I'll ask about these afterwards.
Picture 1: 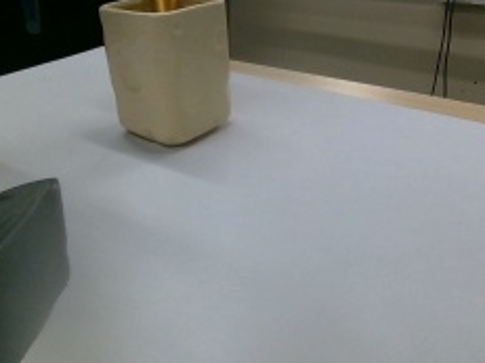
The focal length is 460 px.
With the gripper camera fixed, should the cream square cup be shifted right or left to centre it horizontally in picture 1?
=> right
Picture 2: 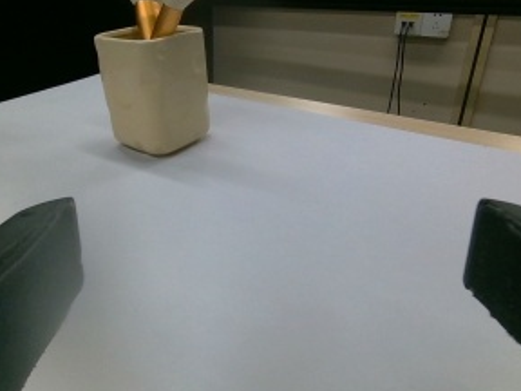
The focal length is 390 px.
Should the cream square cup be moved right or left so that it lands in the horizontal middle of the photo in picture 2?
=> right
